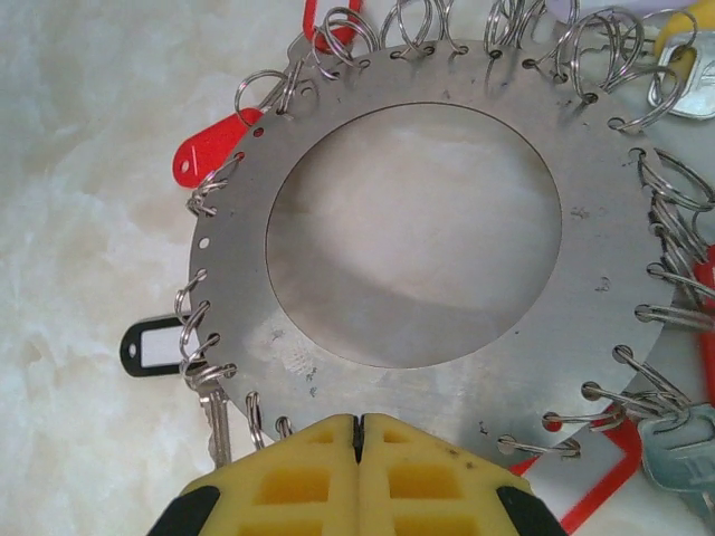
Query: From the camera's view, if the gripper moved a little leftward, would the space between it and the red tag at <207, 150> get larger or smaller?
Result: smaller
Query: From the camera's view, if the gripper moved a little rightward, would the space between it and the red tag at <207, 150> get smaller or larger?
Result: larger
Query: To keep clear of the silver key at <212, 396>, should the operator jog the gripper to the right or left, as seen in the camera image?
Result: right
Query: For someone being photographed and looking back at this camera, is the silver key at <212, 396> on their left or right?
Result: right
